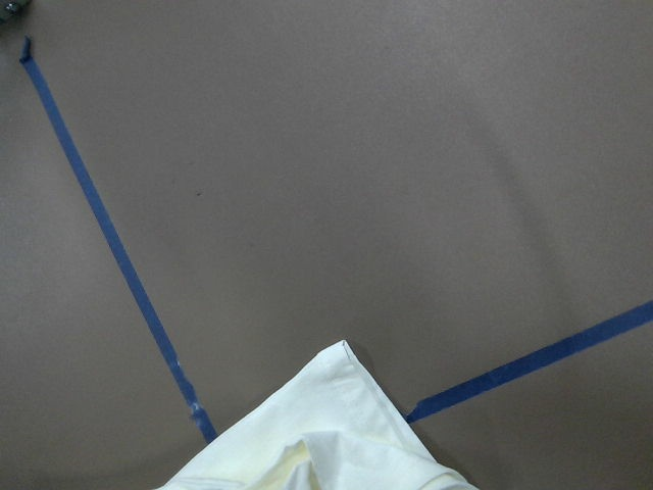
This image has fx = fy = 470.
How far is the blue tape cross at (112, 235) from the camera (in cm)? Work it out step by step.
True size ≈ 31.2 cm
Endpoints: (23, 47), (210, 441)
Size in pixels = √((210 - 23)² + (441 - 47)²) = 436 px
Depth = focal length · true size / size in pixels = 470 · 31.2 / 436 = 33.6 cm
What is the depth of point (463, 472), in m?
0.276
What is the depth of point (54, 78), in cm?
33.9
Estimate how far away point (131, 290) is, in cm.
32.9
